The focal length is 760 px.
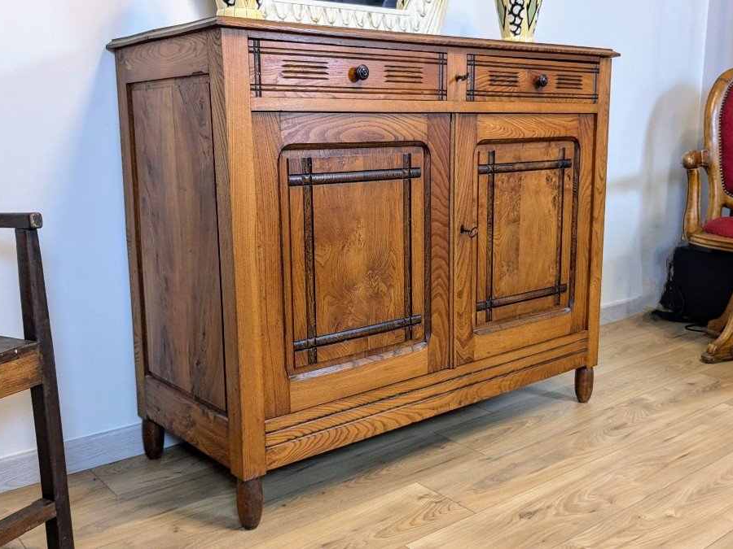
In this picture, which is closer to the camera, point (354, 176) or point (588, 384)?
point (354, 176)

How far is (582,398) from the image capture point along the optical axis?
2.26 metres

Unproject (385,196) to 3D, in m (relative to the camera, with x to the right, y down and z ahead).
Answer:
(0.04, -0.17, 1.68)

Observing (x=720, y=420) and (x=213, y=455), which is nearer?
(x=213, y=455)

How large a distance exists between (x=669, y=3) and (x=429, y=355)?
216cm

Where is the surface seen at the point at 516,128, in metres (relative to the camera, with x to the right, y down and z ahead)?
(0.38, -0.37, 1.91)

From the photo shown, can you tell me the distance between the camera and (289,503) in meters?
1.70

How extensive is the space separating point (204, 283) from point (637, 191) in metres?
2.21

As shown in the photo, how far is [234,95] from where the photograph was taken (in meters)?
1.41

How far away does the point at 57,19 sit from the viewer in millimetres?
1693

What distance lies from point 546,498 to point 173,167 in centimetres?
109

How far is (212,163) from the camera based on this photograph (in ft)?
4.84

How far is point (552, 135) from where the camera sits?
2.00m

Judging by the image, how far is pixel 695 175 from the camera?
2750 mm

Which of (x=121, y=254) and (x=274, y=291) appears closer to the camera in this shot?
(x=274, y=291)

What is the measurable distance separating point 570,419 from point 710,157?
1.28 meters

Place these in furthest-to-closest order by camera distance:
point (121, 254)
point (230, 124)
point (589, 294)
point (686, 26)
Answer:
point (686, 26) → point (589, 294) → point (121, 254) → point (230, 124)

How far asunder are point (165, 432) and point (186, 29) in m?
1.03

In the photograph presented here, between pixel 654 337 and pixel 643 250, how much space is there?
0.50m

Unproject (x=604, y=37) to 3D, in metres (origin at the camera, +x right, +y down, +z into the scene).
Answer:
(0.91, -0.90, 2.88)

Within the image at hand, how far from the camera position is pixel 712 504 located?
1657 millimetres

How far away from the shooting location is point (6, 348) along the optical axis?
129 centimetres

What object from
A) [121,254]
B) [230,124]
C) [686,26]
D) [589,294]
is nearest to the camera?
[230,124]
